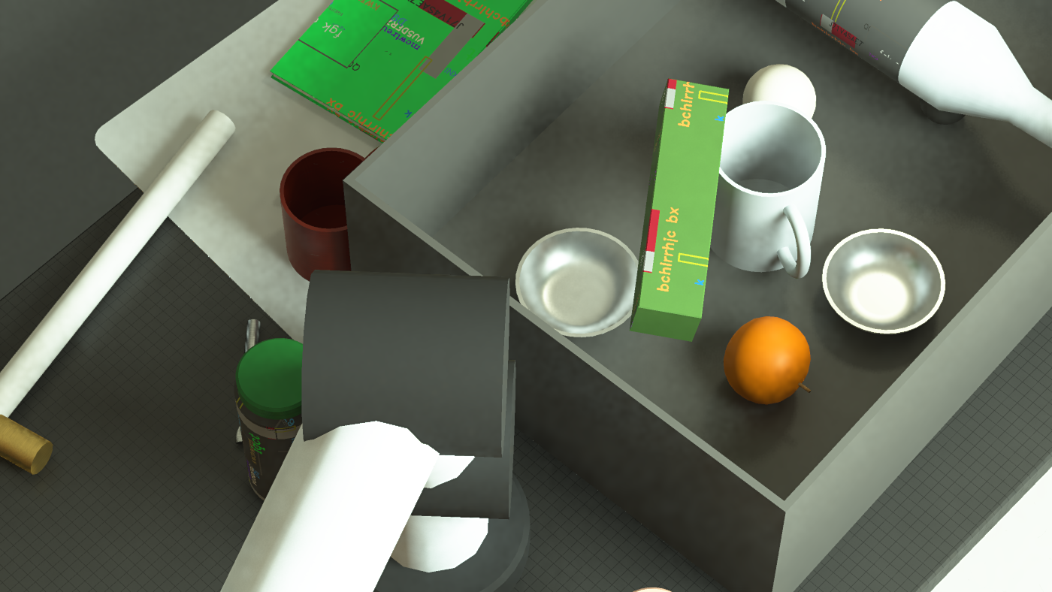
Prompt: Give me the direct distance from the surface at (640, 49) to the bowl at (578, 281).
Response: 0.7 feet

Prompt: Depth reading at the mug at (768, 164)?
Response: 7.4 feet

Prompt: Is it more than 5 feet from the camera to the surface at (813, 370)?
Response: yes

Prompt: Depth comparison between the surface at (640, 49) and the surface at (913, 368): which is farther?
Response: the surface at (640, 49)

